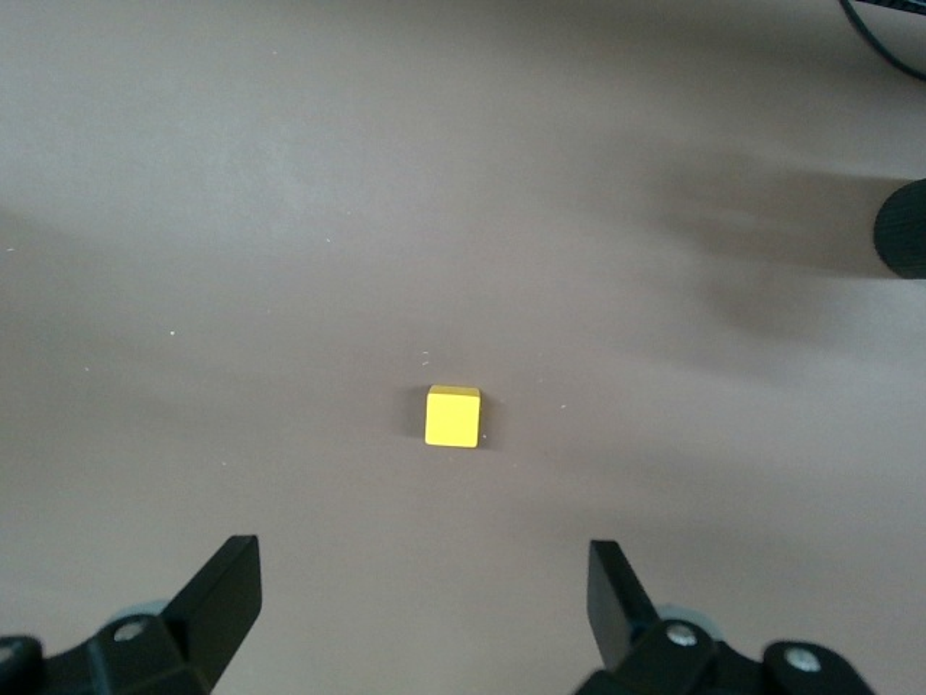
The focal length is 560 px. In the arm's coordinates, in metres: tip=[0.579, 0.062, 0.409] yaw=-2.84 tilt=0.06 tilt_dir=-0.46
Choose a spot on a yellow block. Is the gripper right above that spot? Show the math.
Yellow block: pixel (452, 420)
Going straight down, the gripper lands at: (469, 377)
Error right in the picture ≈ -0.015 m
Error up in the picture ≈ -0.035 m
Picture right, in the arm's axes = (cos(yaw), sin(yaw)) = (cos(-2.84), sin(-2.84)) = (-0.955, -0.297)
Picture up, in the arm's axes = (-sin(yaw), cos(yaw)) = (0.297, -0.955)
Move = error right × picture right + error up × picture up = -0.015 × (-0.955, -0.297) + (-0.035) × (0.297, -0.955) = (0.004, 0.038) m
Goal = tip + move = (0.579, 0.062) + (0.004, 0.038) = (0.583, 0.100) m
Distance to move = √(0.004² + 0.038²) = 0.038 m
Lined up (within 0.02 m)? 0.038 ≥ 0.02, so no
